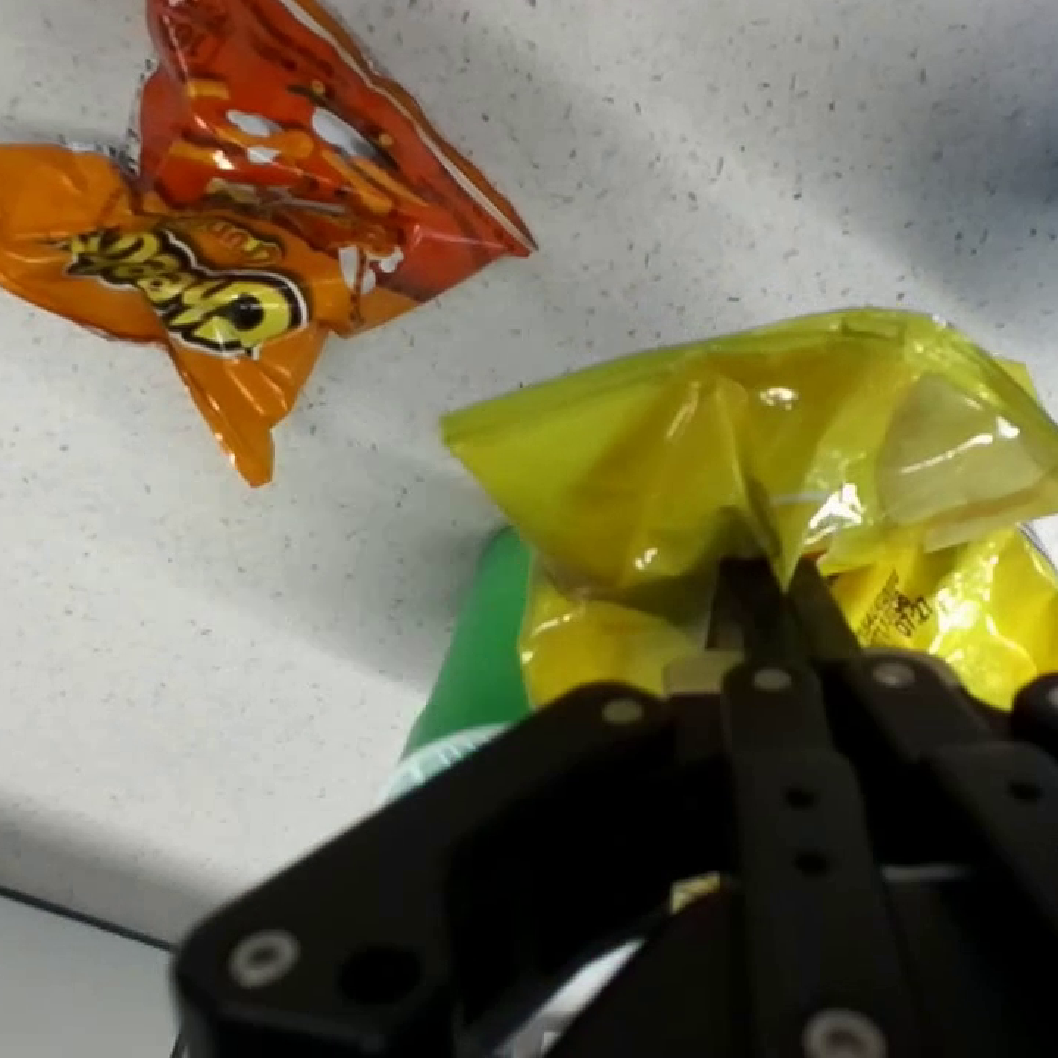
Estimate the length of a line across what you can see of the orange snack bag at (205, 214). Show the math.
True size ≈ 9.8 cm
Edges: (82, 323), (374, 68)
Size in pixels = √((374 − 82)² + (323 − 68)²) = 388 px
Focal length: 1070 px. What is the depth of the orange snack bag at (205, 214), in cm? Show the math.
Depth = focal length × true size ÷ size in pixels = 1070 × 9.8 ÷ 388 = 27.0 cm
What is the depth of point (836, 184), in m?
0.296
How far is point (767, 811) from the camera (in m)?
0.093
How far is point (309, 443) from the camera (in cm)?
35.9
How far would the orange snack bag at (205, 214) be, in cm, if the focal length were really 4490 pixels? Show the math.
Depth = focal length × true size ÷ size in pixels = 4490 × 9.8 ÷ 388 = 113.4 cm
